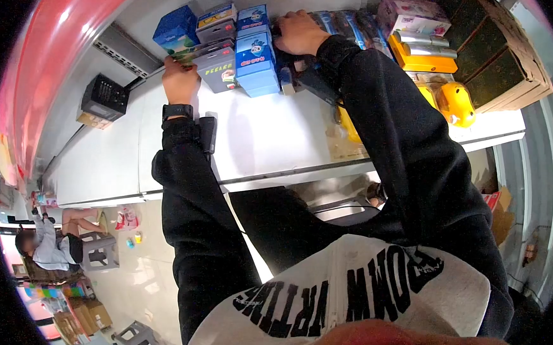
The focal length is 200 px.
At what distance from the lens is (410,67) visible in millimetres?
276

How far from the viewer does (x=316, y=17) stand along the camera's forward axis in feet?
1.130

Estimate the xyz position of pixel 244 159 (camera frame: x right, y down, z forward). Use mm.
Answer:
(-60, -24, 357)

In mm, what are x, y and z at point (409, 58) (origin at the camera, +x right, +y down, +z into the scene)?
(257, -221, 266)

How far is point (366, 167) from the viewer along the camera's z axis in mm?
338

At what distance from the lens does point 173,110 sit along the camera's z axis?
0.324m

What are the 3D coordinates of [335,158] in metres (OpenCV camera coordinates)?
(0.101, -0.024, 0.324)

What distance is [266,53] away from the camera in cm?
26.6

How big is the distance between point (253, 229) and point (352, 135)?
1.206ft

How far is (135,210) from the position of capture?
1.225 metres

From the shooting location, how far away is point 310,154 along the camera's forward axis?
0.331 meters

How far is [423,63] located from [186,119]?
0.488 meters

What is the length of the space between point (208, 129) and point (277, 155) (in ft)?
0.458

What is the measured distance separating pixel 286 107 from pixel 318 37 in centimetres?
14.4

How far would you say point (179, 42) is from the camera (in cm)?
28.4

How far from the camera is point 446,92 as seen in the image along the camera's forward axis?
247 mm

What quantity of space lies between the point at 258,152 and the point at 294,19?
253 mm

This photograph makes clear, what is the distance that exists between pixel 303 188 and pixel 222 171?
769mm
